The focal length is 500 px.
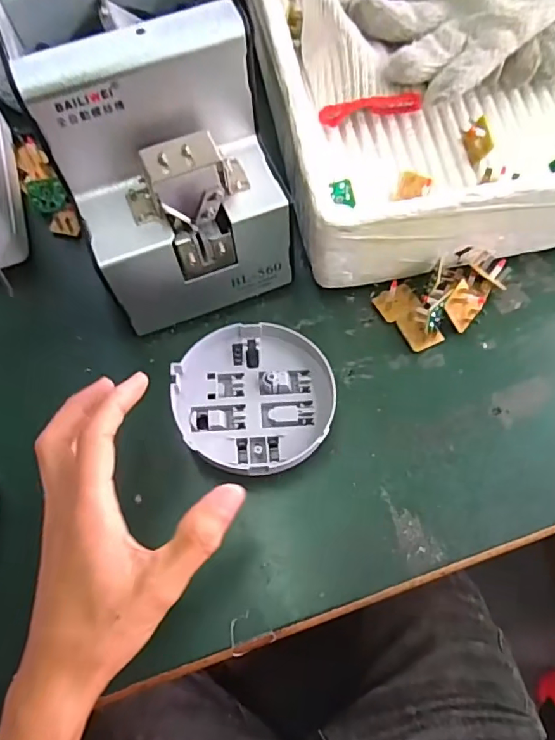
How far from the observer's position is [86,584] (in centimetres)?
22.3

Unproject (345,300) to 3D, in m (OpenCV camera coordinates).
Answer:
(0.052, -0.047, 0.393)

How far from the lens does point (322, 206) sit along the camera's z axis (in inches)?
12.98

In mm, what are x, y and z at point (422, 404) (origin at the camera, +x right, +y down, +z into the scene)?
(101, 27, 344)

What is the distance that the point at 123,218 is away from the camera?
33.1 centimetres

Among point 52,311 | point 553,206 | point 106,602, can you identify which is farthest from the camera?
point 52,311

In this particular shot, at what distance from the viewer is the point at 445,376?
0.35 metres

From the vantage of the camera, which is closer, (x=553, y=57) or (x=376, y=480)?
(x=376, y=480)

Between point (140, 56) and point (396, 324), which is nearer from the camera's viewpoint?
point (140, 56)

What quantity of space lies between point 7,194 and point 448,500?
1.271ft

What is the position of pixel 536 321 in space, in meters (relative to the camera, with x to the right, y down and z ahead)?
(0.189, -0.031, 0.372)

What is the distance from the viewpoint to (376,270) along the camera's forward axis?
0.38m

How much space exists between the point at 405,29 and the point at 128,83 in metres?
0.24

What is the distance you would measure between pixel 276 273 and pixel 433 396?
0.466 ft

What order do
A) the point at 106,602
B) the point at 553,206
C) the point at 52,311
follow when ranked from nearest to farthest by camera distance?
the point at 106,602 < the point at 553,206 < the point at 52,311

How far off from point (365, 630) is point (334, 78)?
1.629 feet

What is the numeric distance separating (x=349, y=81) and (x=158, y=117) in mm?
163

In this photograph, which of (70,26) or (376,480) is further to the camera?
(70,26)

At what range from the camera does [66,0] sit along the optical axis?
34.5 centimetres

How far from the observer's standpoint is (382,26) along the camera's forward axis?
1.385 feet

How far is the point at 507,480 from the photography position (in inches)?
12.37

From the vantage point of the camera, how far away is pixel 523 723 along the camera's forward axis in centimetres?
40.5

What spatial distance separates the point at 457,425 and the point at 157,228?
0.23 m
